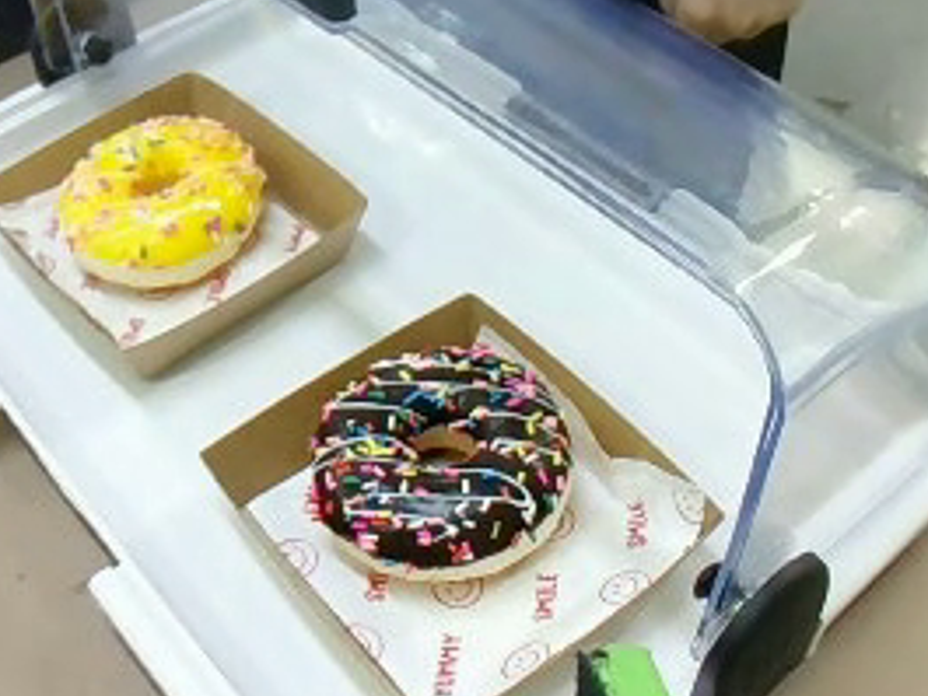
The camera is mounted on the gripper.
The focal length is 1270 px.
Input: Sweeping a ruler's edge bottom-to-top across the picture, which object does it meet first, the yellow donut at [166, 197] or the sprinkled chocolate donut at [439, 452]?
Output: the sprinkled chocolate donut
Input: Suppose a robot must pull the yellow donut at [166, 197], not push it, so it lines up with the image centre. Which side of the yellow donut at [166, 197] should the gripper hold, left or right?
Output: right
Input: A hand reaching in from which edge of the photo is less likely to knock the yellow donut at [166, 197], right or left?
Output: right
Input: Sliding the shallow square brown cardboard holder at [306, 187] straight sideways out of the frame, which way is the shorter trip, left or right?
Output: left
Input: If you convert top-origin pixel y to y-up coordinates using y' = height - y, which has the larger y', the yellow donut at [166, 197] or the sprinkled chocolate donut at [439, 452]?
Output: the yellow donut
